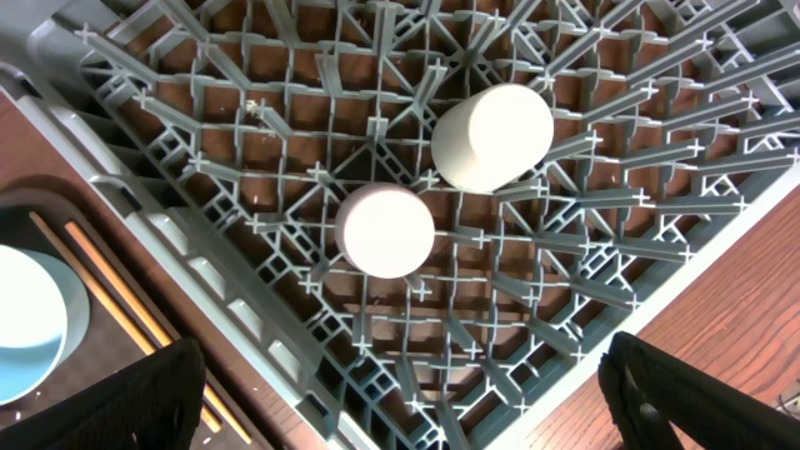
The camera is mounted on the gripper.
### A puck slides from the grey rack seen at (701, 94) horizontally toward the right border of the image. Will it go over the image's central vertical line?
Options: yes | no
no

### From which side should air be blown at the grey rack seen at (701, 94) to move it away from the photo's middle, right or left?
Options: right | left
left

